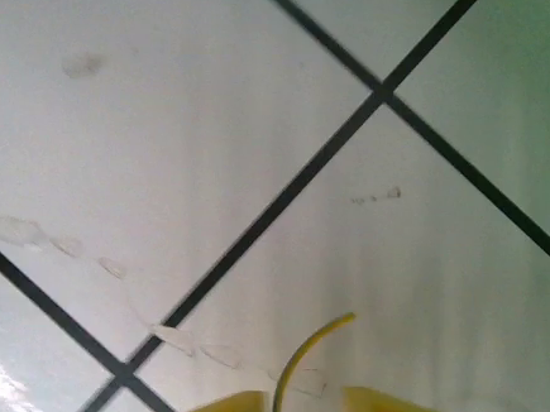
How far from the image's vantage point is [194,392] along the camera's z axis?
0.13 m

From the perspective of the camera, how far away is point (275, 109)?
5.23 inches

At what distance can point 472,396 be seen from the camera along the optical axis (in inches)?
5.01

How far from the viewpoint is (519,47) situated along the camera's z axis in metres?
0.13

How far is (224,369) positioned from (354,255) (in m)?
0.04

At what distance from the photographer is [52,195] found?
13.1 cm

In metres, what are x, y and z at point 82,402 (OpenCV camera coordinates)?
(-0.049, 0.050, 0.127)

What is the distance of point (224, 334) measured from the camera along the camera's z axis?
0.421ft

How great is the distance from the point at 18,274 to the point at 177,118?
58 mm

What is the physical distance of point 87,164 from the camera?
0.13 m

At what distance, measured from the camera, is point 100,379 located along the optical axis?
12.7cm

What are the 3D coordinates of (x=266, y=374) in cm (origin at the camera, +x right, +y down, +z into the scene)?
(-0.2, 4.4, 12.7)

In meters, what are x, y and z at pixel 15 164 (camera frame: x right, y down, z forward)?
(-0.067, -0.011, 0.131)

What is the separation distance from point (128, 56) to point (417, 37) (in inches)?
3.03

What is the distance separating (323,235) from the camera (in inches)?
5.13

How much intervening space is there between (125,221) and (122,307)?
22mm
